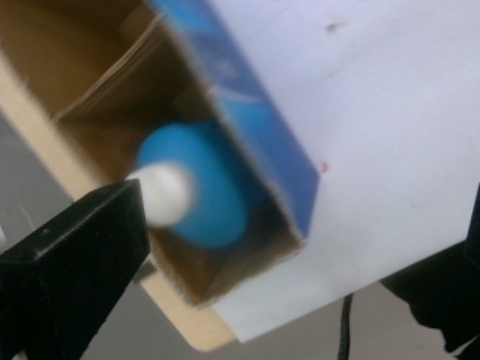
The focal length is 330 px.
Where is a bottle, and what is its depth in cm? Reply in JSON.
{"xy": [203, 191], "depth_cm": 18.1}
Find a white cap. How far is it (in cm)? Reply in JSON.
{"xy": [168, 183], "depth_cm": 16.5}
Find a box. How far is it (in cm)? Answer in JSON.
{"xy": [126, 65], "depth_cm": 19.2}
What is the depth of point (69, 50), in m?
0.247
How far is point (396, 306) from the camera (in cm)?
115.4
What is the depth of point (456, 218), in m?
0.338
